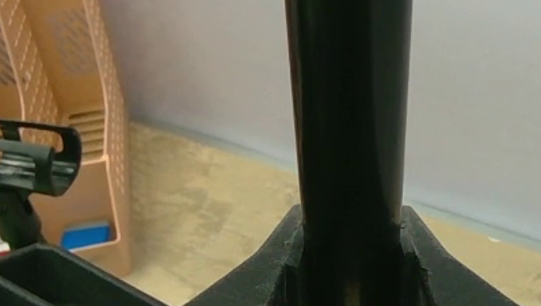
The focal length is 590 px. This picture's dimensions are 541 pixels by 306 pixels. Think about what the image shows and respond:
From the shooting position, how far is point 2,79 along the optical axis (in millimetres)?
749

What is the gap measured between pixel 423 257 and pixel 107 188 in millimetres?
503

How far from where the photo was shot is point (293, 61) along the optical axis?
9.1 cm

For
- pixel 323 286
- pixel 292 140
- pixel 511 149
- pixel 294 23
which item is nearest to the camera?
pixel 294 23

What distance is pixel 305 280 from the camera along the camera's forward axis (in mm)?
117

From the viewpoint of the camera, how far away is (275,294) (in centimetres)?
9.0

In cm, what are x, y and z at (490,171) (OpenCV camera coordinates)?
(21.7, 1.8, 55.6)

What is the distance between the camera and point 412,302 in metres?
0.098

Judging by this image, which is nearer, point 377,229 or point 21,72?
point 377,229

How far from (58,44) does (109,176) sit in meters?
0.258

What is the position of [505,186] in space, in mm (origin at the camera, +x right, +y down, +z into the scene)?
(232, 33, 554)

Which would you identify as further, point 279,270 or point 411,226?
point 411,226

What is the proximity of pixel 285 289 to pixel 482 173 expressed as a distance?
51.2 centimetres

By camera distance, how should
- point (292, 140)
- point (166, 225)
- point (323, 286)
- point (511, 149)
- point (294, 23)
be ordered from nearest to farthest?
point (294, 23)
point (323, 286)
point (511, 149)
point (166, 225)
point (292, 140)

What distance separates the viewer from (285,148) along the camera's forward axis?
0.695m

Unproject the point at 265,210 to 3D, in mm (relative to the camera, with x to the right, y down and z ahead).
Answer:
(-3, 60, 619)

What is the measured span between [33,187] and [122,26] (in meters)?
0.444

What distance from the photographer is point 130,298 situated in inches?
7.03

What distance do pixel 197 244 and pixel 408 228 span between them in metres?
0.483

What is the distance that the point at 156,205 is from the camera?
644 millimetres

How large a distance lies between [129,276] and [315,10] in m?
0.518

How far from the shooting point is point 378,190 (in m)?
0.099

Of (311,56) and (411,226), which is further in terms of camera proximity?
(411,226)
